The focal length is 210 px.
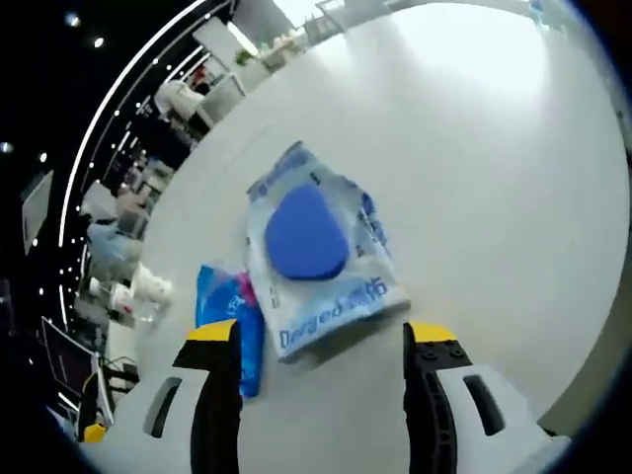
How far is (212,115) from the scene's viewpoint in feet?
3.982

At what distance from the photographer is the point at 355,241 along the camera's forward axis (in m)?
0.158

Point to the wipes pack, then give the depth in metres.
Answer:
(321,253), 0.164 metres

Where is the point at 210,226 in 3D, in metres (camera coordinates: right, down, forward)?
(-0.185, -0.011, 0.321)

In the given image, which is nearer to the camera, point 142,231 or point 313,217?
point 313,217

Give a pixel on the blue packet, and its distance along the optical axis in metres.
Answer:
(228, 314), 0.180 metres

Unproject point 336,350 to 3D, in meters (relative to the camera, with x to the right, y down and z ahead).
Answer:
(0.012, 0.086, 0.136)

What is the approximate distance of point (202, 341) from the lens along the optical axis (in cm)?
8.0

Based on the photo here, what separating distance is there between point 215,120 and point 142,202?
1.901 m

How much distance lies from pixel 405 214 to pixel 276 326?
5.22 inches

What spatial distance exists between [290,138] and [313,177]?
5.34 inches

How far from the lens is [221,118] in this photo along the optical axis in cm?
127.7

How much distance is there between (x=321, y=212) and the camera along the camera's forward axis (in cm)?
18.5

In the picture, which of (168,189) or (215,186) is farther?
(168,189)

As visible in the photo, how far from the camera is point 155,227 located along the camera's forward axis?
0.632 m

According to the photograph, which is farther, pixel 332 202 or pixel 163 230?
pixel 163 230

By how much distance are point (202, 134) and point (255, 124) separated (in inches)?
86.52

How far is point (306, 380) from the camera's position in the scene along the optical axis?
0.442 feet

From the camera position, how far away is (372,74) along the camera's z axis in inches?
11.45

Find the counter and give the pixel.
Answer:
(494, 148)
